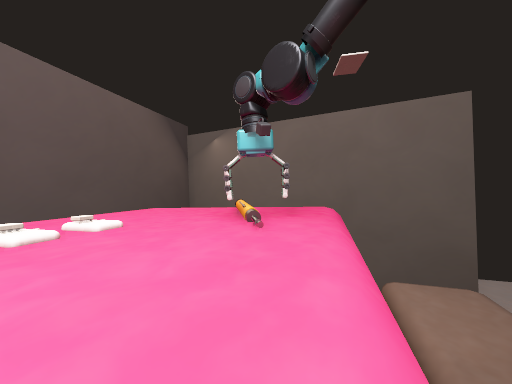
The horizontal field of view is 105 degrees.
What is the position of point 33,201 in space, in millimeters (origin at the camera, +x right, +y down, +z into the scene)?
(-1102, 47, 976)

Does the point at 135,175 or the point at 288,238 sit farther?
the point at 135,175

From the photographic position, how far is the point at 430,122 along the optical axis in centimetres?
138.7

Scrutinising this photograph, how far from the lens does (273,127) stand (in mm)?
1768

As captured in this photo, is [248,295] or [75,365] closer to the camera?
[75,365]

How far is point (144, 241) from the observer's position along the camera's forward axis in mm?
280

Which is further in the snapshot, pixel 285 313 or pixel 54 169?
pixel 54 169

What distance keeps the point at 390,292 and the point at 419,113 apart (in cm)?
123.6

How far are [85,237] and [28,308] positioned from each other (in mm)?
251

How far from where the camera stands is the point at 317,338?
0.088 meters

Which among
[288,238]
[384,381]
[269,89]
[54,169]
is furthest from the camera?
[54,169]

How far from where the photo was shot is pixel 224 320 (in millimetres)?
100

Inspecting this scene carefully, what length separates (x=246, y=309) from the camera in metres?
0.109

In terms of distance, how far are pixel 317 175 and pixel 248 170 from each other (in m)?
0.624

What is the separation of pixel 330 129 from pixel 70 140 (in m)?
1.750

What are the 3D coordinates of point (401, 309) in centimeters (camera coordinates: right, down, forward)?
(68.5, 55.3, 92.8)

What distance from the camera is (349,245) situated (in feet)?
0.915

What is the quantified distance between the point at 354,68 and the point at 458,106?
0.925 m

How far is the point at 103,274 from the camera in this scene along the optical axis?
16.6 cm

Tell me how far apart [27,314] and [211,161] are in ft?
6.366

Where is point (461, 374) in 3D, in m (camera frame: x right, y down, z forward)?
(0.607, 0.539, 0.582)

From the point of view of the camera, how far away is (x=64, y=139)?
3.612 ft

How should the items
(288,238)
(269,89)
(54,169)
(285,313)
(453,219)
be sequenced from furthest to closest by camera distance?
(453,219), (54,169), (269,89), (288,238), (285,313)
